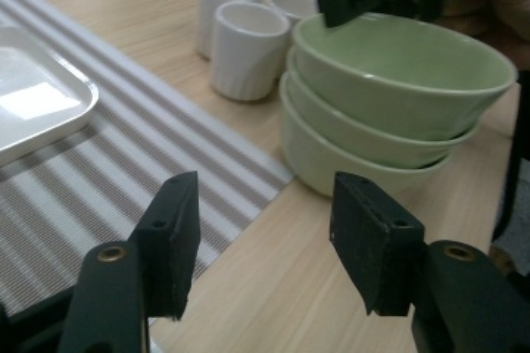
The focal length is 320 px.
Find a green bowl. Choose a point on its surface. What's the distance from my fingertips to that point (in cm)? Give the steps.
Where the fingertips would meet: pixel (263, 197), depth ≈ 11.4 cm
Green bowl: pixel (411, 77), depth ≈ 24.1 cm
Forward = object depth - fingertip depth = 24.1 - 11.4 = 12.7 cm
Right of the fingertips ≈ 12.3 cm
Down from the fingertips ≈ -8.3 cm
Total distance = √(forward² + right² + down²) = √(12.7² + 12.3² + (-8.3)²) = 19.5 cm
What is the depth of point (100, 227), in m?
0.197
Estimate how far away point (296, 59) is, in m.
0.194
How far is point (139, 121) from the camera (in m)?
0.263
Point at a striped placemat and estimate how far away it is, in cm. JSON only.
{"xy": [13, 225], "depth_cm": 18.8}
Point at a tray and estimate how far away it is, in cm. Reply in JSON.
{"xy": [11, 99], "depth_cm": 25.2}
